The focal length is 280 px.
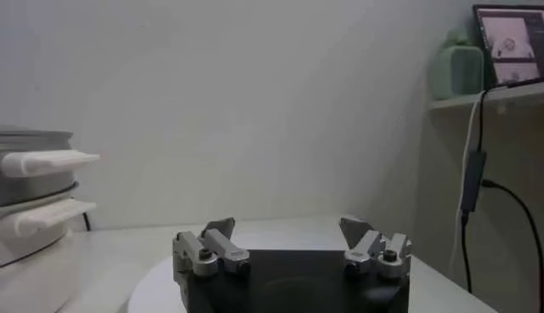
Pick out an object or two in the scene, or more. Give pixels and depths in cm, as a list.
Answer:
- screen [508,34]: 76.1 cm

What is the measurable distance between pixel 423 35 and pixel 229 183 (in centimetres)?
62.9

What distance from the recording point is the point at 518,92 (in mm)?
515

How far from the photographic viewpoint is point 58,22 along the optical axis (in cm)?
61.5

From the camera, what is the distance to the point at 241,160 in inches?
27.16

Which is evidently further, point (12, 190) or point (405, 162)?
point (405, 162)

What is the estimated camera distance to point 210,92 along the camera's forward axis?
0.665 meters

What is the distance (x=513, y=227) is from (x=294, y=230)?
682 millimetres

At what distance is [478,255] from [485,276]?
0.072m

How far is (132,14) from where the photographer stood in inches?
24.79

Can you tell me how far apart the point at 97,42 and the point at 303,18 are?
0.477 metres

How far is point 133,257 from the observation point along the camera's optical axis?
0.500 metres

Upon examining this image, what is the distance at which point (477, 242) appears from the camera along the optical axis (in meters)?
0.806

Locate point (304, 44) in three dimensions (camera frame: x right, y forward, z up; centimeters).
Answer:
(7.2, 68.3, 28.0)

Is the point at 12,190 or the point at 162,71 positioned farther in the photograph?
the point at 162,71

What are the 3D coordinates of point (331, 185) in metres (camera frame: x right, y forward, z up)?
(0.146, 0.728, -0.067)

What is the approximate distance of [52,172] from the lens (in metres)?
0.294

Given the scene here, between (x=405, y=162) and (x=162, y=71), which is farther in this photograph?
(x=405, y=162)
